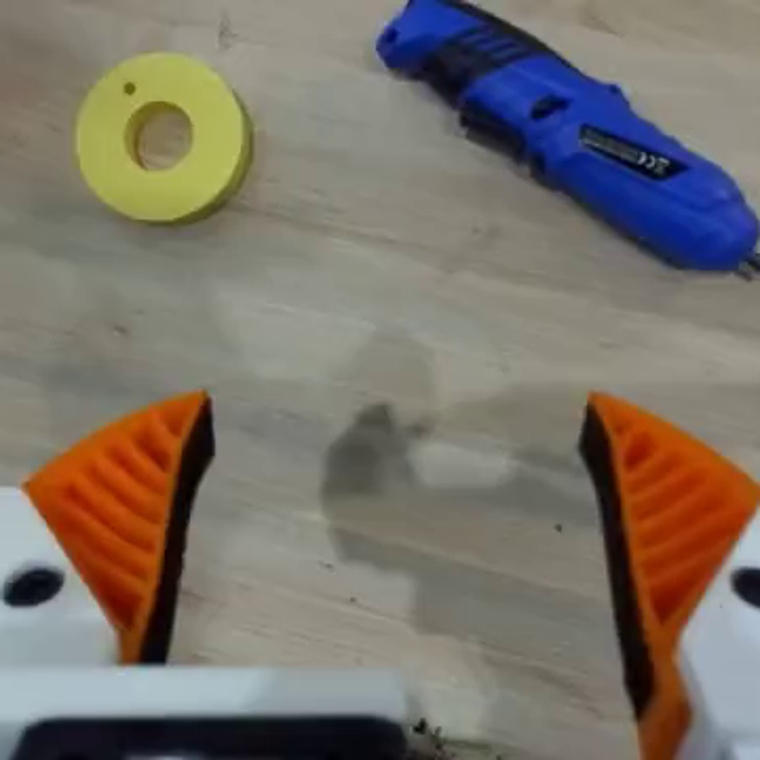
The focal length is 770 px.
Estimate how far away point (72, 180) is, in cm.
42.2
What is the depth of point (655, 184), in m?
0.36
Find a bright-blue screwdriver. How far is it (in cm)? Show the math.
Pixel: (568, 129)
Opposite edges: (561, 191), (624, 96)
Size in pixels = √((624 - 561)² + (191 - 96)²) = 114 px
True size ≈ 5.3 cm
Distance = focal length · true size / size in pixels = 770 · 5.3 / 114 = 35.8 cm
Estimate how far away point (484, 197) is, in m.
0.41
